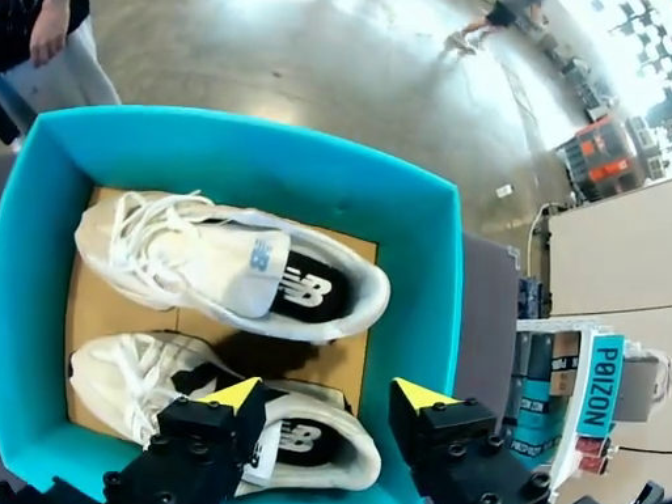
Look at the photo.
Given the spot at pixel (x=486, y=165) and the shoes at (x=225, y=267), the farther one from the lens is the spot at pixel (x=486, y=165).
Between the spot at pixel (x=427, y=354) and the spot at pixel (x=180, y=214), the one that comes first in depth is the spot at pixel (x=180, y=214).
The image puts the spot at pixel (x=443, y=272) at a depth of 20.9 centimetres.
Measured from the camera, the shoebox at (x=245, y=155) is 19.3 centimetres away.
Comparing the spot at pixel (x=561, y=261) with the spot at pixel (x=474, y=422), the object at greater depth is the spot at pixel (x=561, y=261).
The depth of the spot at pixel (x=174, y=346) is 19.2 centimetres.
